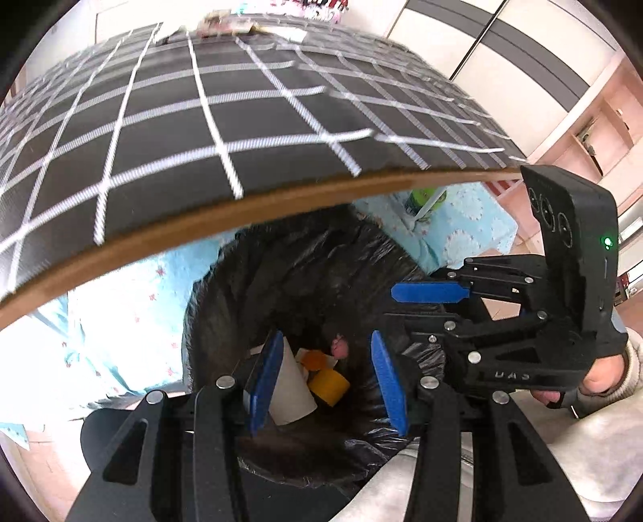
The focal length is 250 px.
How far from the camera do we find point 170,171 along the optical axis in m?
0.068

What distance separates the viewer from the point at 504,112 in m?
1.039

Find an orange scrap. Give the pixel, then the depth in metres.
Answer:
(314, 359), 0.313 metres

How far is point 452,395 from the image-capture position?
67mm

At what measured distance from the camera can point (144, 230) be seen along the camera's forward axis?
5.8 cm

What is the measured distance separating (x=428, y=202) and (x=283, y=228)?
347mm

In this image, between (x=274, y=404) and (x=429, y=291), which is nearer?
(x=429, y=291)

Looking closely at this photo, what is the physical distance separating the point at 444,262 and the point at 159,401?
54.3 centimetres

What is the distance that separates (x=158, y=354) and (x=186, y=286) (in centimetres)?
10.4

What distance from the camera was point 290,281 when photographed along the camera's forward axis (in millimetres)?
248

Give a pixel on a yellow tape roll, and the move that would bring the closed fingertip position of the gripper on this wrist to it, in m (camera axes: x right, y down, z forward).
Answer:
(329, 385), offset (0.003, 0.105, 0.159)

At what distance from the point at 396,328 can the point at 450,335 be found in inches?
1.59

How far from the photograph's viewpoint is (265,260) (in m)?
0.200

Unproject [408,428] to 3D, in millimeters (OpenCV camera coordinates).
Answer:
(25, 47, 62)

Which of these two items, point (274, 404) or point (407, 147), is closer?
point (407, 147)

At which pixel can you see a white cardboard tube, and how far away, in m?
[293, 385], 0.266 m

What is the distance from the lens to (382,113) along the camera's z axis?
0.443 feet

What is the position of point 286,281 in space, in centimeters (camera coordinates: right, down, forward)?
(-4.1, 0.7, 24.4)

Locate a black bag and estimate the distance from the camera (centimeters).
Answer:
(305, 257), 22.3 centimeters

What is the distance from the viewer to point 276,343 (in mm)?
105

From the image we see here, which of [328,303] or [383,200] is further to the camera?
[383,200]
